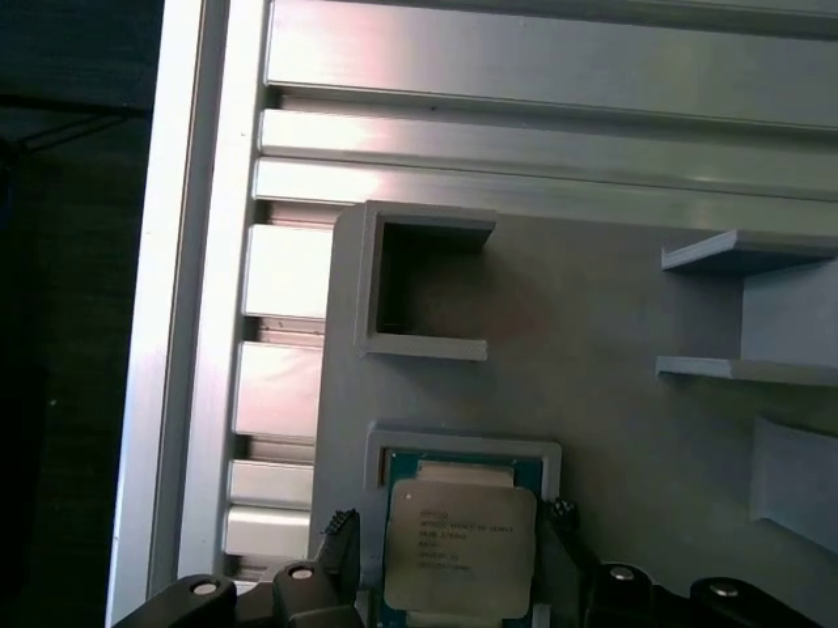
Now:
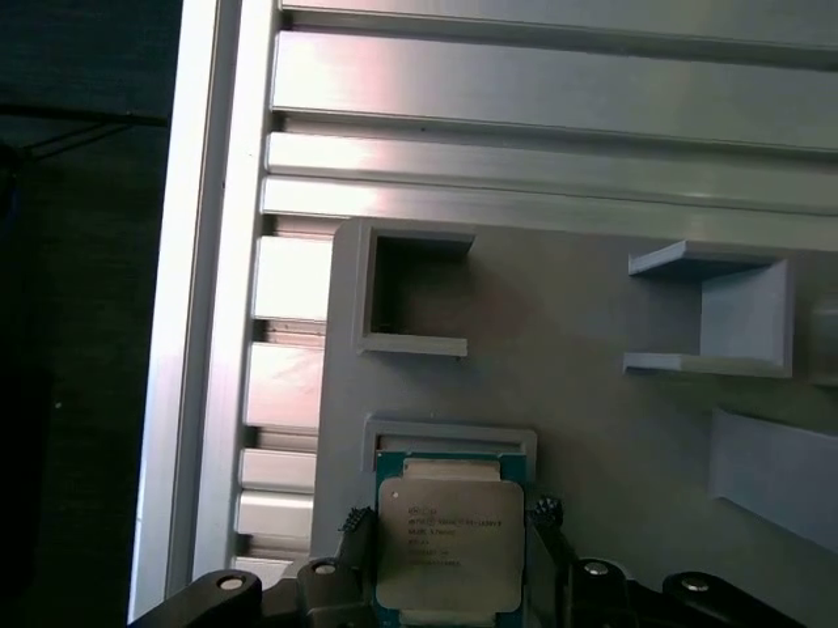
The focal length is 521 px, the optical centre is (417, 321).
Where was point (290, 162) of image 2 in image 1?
[286, 143]
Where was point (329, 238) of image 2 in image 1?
[329, 227]
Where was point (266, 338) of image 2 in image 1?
[258, 337]
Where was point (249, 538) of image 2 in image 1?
[239, 558]
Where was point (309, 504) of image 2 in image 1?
[305, 521]
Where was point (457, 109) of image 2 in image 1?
[472, 85]
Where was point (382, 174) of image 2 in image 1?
[389, 157]
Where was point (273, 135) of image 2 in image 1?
[267, 112]
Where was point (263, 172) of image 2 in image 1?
[256, 153]
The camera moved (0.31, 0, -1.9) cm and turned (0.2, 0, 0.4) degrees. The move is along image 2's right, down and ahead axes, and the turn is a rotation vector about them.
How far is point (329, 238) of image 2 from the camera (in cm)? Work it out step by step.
Same point in image 1: (329, 227)
Lens distortion: small
With the camera's turn undone = (329, 227) rotated by (-0.2, 0, -0.4) degrees = (328, 229)
Disparity in y = 229 - 238 = -9 px, too small to triangulate
Depth by eye: about 19.7 cm
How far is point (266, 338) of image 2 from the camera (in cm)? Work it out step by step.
Same point in image 1: (258, 337)
Lens distortion: small
With the camera's turn undone = (258, 337) rotated by (-0.2, 0, -0.4) degrees = (258, 340)
Disparity in x = 258 - 266 = -8 px, too small to triangulate
Depth by eye: about 19.9 cm
